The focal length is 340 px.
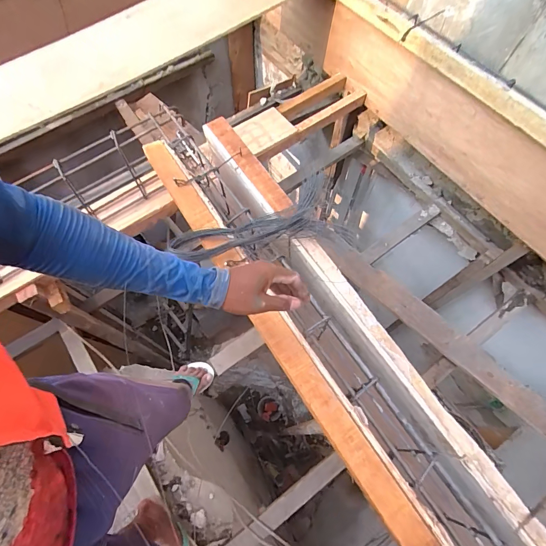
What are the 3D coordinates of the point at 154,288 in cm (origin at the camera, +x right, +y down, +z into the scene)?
(-15.6, 1.9, 44.8)

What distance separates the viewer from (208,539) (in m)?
1.103

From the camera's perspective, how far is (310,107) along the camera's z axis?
4.376ft

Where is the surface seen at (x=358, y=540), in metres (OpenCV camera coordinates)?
(0.492, 1.543, 2.062)

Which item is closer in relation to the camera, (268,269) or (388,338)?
(268,269)

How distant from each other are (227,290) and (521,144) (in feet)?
3.393

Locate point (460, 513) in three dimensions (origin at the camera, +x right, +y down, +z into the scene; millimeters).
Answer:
(390, 503, 752)

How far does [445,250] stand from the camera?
1.654 metres

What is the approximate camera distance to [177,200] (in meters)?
0.825

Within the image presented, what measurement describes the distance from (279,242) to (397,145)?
43.12 inches

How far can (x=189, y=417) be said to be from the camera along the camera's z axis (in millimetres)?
1243

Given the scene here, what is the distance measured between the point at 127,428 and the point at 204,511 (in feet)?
2.518

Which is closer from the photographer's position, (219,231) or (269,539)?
(219,231)

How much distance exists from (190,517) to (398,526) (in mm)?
821

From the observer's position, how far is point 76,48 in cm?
114.6

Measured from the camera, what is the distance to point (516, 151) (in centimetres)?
103.7

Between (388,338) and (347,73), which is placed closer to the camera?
(388,338)

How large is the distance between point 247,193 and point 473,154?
804 millimetres

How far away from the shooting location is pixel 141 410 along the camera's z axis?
63.1 cm

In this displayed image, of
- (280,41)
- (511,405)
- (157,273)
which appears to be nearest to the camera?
(157,273)

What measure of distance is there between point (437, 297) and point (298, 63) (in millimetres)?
1406

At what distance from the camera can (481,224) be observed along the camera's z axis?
1483 millimetres

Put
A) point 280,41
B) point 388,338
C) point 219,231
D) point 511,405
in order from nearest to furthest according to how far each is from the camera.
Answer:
point 388,338 → point 219,231 → point 511,405 → point 280,41
